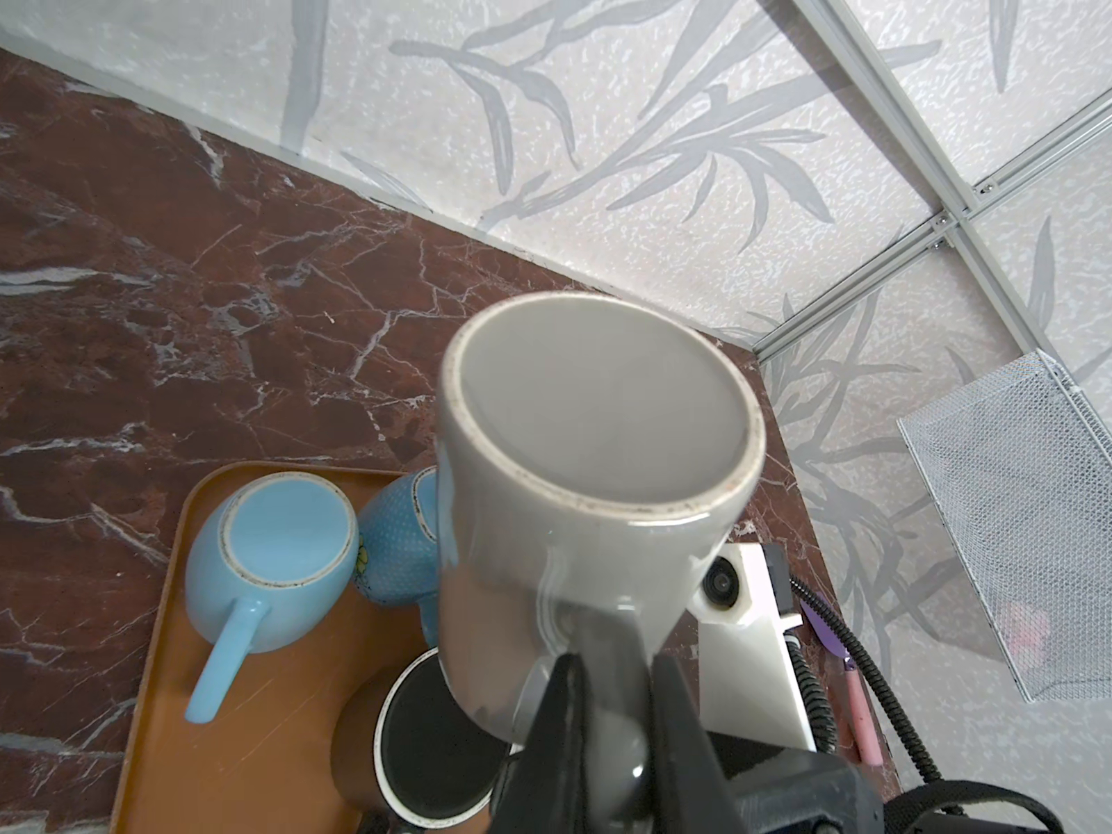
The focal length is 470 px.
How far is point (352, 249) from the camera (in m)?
0.454
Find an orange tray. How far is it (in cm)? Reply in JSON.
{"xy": [231, 774], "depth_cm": 26.0}
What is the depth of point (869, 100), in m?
0.524
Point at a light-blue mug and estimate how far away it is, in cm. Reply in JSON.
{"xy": [277, 540], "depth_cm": 23.3}
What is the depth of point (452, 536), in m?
0.096
